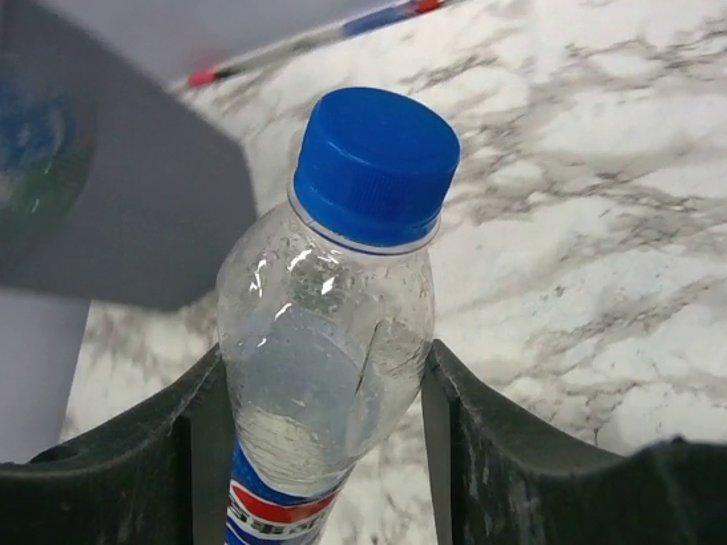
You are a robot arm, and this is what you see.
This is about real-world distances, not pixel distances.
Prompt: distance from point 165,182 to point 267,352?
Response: The segment joining point 165,182 and point 267,352 has a length of 40.5 centimetres.

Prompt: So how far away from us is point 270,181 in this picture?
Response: The distance from the camera to point 270,181 is 59.3 centimetres.

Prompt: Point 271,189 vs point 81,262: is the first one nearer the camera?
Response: no

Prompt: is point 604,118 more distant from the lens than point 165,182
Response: no

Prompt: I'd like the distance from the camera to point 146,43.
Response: The scene depth at point 146,43 is 70.5 centimetres.

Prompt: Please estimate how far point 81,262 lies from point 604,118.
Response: distance from point 81,262 to point 604,118 is roughly 45.8 centimetres

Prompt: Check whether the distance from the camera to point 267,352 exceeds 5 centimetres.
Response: yes

